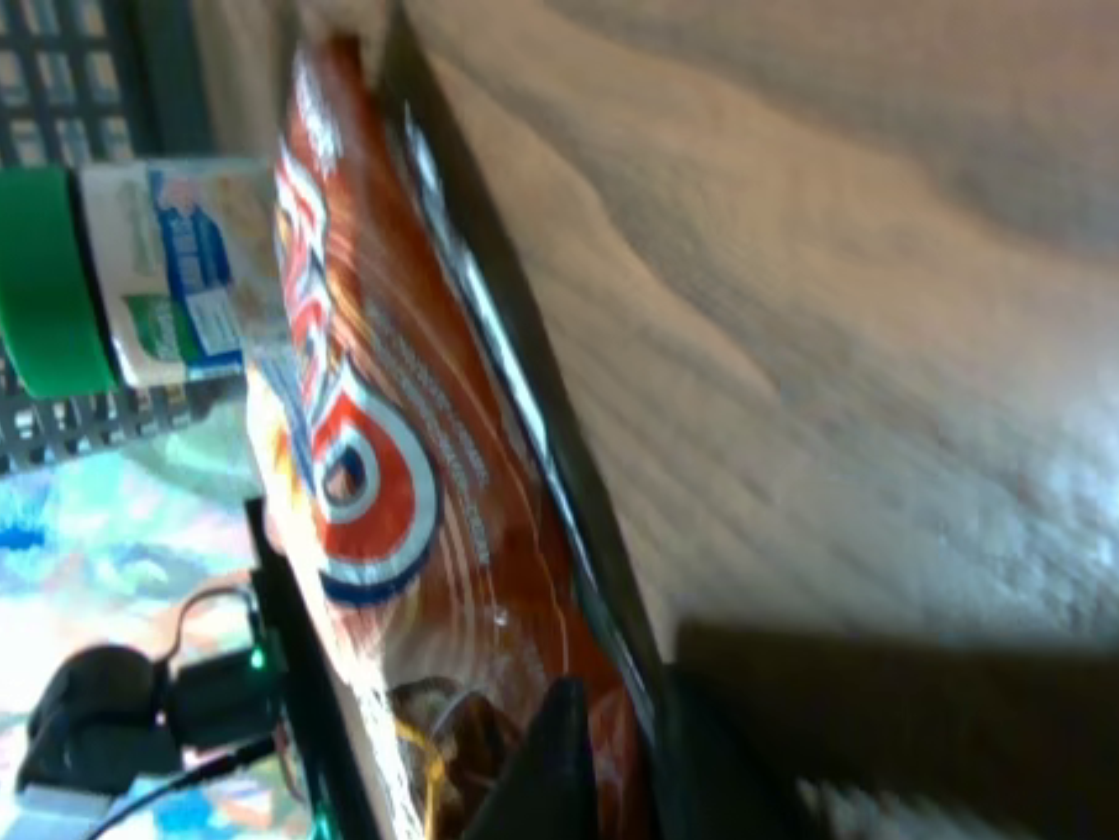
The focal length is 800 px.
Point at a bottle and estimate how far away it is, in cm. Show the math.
Position in the image: (124, 248)
Edges: (117, 165), (140, 386)
Size in the image = √((140 - 117)² + (386 - 165)²) = 222 px
Physical size ≈ 6.3 cm
Distance = focal length · physical size / size in the image = 800 · 6.3 / 222 = 22.7 cm
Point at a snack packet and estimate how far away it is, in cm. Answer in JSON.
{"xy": [411, 510], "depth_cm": 10.4}
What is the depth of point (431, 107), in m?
0.123
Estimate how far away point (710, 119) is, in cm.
6.4
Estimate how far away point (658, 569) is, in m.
0.088
